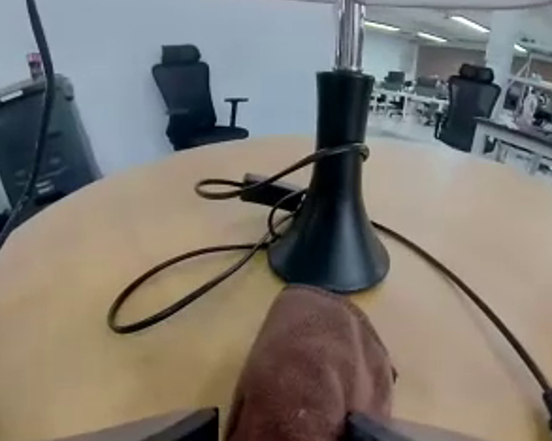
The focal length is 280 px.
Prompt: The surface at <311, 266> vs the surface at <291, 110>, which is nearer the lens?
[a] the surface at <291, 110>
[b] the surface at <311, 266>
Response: [b]

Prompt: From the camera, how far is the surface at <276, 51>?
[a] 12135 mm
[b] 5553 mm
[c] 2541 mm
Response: [c]

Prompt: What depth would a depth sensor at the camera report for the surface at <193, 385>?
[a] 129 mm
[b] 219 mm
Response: [a]

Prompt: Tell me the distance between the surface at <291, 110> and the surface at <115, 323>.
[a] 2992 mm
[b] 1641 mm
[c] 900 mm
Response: [a]

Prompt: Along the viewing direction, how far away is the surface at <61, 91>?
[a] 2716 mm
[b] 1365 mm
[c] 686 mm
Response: [b]

